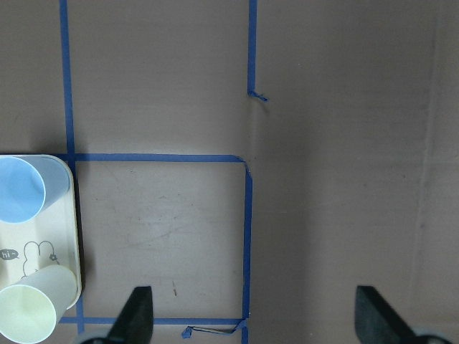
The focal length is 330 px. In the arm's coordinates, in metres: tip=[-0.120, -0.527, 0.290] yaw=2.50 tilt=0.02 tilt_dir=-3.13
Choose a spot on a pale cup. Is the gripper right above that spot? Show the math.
Pale cup: at (32, 312)
Going straight down, the gripper lands at: (238, 193)
Error right in the picture ≈ -0.276 m
Error up in the picture ≈ -0.147 m
Picture right, in the arm's axes = (cos(yaw), sin(yaw)) = (cos(2.50), sin(2.50)) = (-0.801, 0.598)
Picture up, in the arm's axes = (-sin(yaw), cos(yaw)) = (-0.598, -0.801)
Move = error right × picture right + error up × picture up = -0.276 × (-0.801, 0.598) + (-0.147) × (-0.598, -0.801) = (0.309, -0.047) m
Target = tip + move = (-0.120, -0.527) + (0.309, -0.047) = (0.189, -0.574) m
Length of the move = √(0.309² + (-0.047)²) = 0.313 m
Lined up (within 0.02 m)? 0.313 ≥ 0.02, so no
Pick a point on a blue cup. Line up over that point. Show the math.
Blue cup: at (21, 190)
Going straight down, the gripper lands at: (238, 193)
Error right in the picture ≈ -0.281 m
Error up in the picture ≈ 0.016 m
Picture right, in the arm's axes = (cos(yaw), sin(yaw)) = (cos(2.50), sin(2.50)) = (-0.801, 0.598)
Picture up, in the arm's axes = (-sin(yaw), cos(yaw)) = (-0.598, -0.801)
Move = error right × picture right + error up × picture up = -0.281 × (-0.801, 0.598) + 0.016 × (-0.598, -0.801) = (0.216, -0.181) m
Target = tip + move = (-0.120, -0.527) + (0.216, -0.181) = (0.096, -0.708) m
Length of the move = √(0.216² + (-0.181)²) = 0.282 m
Lined up before the move (within 0.02 m)? 0.282 ≥ 0.02, so no
